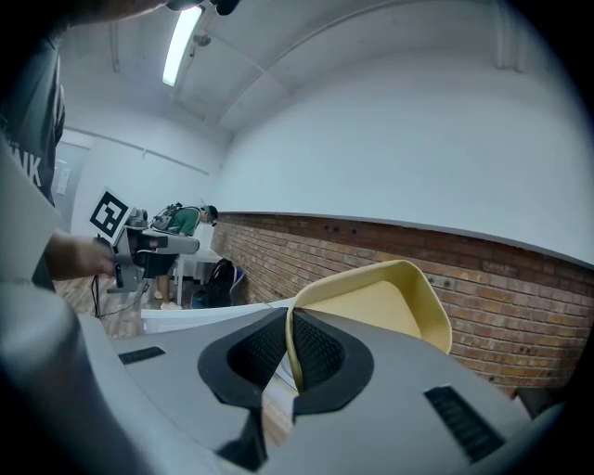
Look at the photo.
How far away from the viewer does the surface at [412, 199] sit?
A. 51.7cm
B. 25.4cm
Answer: A. 51.7cm
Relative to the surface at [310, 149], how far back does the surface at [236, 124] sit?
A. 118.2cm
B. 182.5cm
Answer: A. 118.2cm
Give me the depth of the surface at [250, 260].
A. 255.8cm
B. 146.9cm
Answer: B. 146.9cm
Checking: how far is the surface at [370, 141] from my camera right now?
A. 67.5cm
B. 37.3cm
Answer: A. 67.5cm
